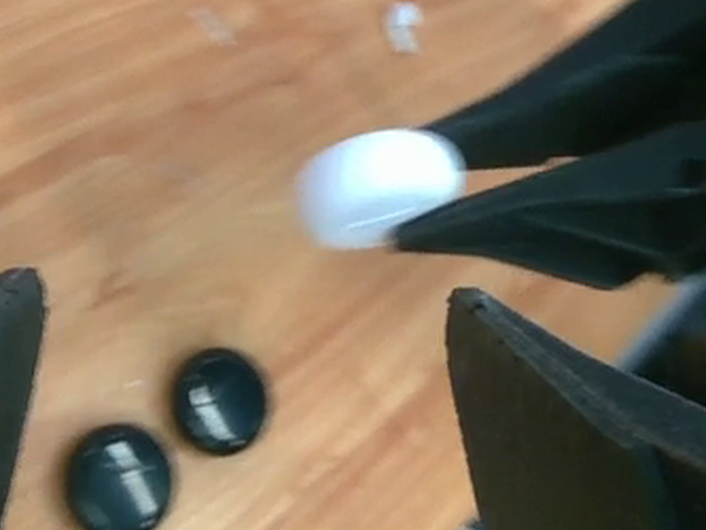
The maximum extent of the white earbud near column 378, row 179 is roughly 4.8 centimetres.
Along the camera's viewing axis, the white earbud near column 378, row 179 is 23.3 centimetres out.
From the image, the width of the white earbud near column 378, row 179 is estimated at 2.8 centimetres.
